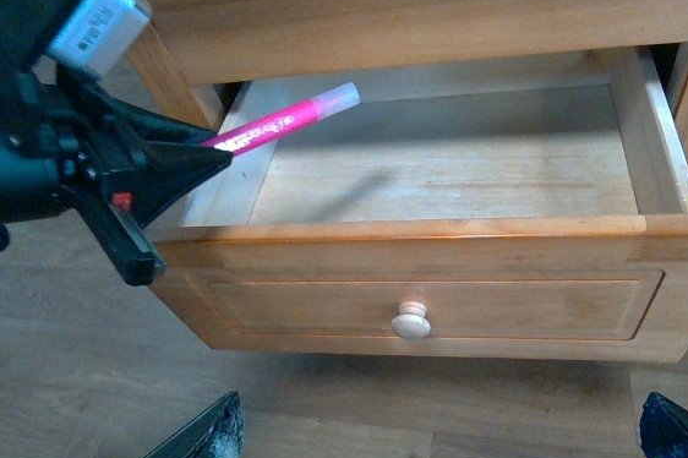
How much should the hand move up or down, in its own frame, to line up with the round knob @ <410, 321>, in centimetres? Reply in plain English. Move the gripper 9 centimeters down.
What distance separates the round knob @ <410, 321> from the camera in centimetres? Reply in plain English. About 30 centimeters.
